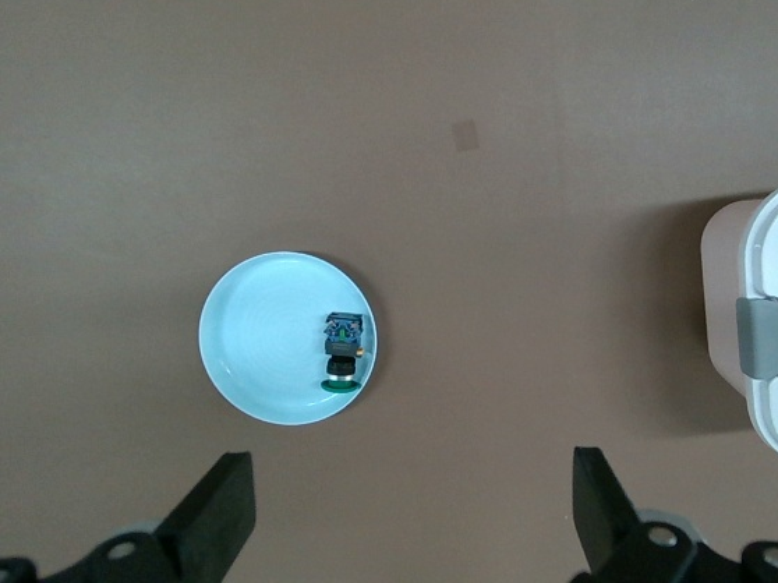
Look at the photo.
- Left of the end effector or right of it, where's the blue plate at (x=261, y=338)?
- left
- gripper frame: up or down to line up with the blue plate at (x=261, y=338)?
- down
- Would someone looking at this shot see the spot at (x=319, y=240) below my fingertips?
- no
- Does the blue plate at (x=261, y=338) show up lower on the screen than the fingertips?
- no
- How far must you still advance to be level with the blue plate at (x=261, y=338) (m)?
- 0.401 metres
